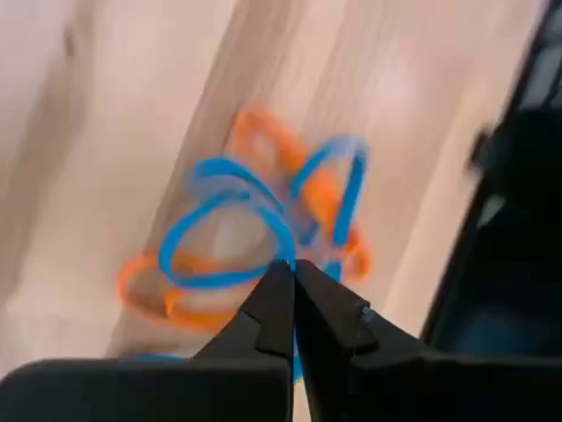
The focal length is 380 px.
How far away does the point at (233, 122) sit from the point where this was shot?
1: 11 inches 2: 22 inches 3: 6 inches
3
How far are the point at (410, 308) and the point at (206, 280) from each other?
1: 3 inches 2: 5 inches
2
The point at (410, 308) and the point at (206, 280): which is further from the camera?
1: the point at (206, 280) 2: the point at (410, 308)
2
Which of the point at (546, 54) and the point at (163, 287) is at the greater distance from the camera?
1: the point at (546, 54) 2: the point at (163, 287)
1
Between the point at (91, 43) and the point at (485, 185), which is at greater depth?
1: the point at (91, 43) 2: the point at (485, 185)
2
